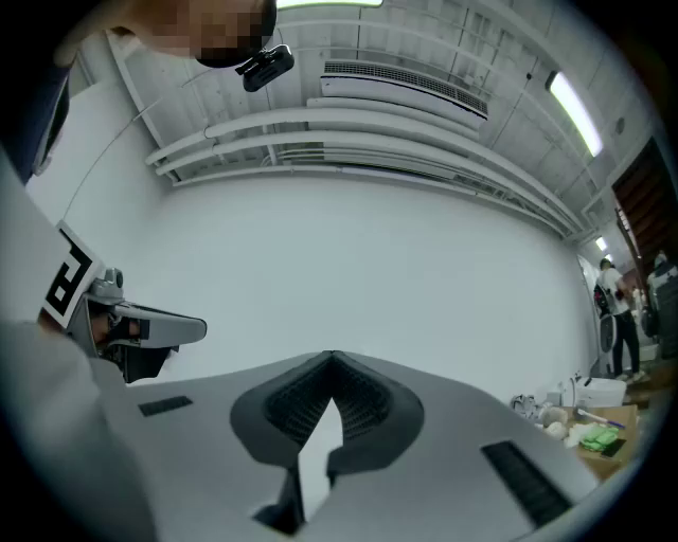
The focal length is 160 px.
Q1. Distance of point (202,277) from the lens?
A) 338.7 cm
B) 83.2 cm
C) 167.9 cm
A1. B) 83.2 cm

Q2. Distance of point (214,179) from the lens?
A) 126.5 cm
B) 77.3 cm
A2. A) 126.5 cm

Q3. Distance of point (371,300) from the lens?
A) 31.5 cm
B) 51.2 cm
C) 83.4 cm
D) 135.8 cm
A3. C) 83.4 cm

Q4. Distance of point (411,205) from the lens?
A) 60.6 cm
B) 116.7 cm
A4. B) 116.7 cm

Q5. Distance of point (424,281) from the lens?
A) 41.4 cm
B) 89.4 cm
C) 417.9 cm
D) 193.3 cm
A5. B) 89.4 cm

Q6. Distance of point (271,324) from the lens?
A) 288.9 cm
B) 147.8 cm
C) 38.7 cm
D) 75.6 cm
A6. D) 75.6 cm

